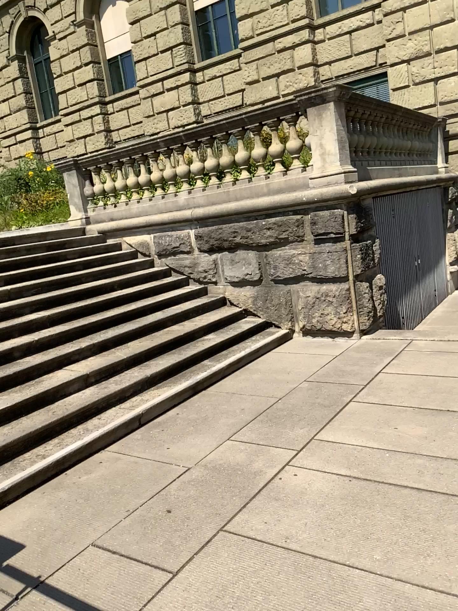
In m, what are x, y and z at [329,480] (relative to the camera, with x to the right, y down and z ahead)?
(0.60, 1.07, 3.01)

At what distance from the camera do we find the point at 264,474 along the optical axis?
3170mm

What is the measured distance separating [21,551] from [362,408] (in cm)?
257

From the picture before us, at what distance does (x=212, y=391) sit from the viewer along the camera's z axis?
4.89m

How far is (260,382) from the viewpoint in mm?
4977

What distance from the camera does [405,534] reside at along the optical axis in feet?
7.95

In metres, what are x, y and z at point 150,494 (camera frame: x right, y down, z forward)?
(-0.48, 1.20, 3.12)

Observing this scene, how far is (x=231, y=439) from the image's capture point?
3.76 m

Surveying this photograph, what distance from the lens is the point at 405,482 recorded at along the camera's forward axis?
114 inches

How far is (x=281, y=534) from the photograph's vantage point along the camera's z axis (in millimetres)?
2545

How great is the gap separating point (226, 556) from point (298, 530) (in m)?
0.39

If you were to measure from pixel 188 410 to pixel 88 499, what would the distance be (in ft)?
4.75

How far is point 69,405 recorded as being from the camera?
4277 mm

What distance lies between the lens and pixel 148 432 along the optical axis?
4.04 metres

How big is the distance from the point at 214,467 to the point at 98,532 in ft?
2.80

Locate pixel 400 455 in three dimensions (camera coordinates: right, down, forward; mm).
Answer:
(1088, 988, 3197)
